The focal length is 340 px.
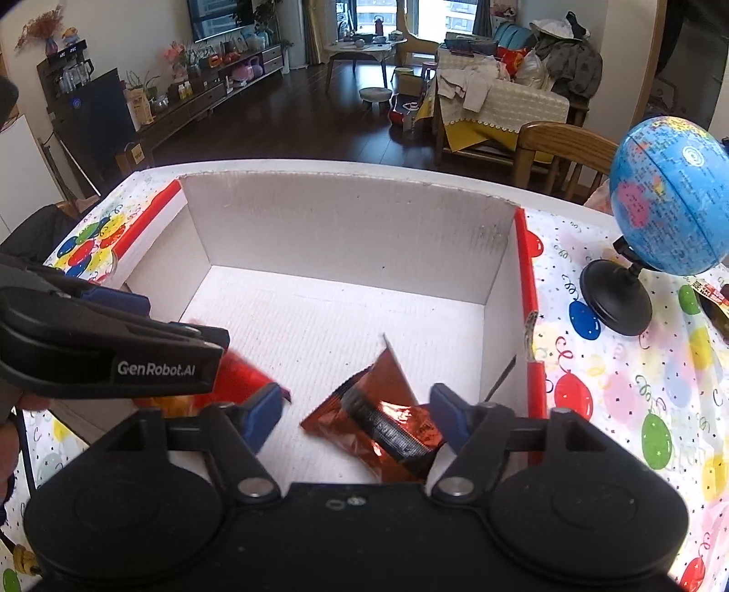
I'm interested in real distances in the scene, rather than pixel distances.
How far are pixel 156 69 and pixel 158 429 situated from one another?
10.510 feet

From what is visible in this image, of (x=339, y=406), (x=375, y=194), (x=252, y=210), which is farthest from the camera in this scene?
(x=252, y=210)

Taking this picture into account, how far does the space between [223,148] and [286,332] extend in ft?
7.75

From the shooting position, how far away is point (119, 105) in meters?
1.49

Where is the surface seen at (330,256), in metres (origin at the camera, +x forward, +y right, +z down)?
(0.280, -0.024, -0.045)

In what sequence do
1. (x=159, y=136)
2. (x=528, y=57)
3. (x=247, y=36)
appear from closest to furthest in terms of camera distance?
(x=528, y=57), (x=159, y=136), (x=247, y=36)

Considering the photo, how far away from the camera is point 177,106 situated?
6.697ft

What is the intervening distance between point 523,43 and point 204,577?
2.99 metres

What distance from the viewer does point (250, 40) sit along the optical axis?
9.005 ft

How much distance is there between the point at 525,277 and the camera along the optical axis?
0.17 meters

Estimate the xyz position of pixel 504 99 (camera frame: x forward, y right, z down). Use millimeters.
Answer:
(1312, 710, -1025)

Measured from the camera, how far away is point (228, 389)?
0.20 m

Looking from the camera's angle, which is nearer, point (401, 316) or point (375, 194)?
point (375, 194)

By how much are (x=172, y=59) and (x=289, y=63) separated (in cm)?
185.3

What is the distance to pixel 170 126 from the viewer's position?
6.645 ft

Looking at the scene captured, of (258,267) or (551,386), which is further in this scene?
(258,267)

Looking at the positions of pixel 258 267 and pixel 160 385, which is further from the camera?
pixel 258 267

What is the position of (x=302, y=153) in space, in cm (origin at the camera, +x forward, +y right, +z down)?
(196.8, -35.5, -98.9)

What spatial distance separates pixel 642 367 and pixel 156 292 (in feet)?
1.42

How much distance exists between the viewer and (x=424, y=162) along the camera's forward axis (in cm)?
183.2

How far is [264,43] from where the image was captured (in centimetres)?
285.4

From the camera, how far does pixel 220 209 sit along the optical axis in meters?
0.26

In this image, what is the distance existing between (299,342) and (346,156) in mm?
1907
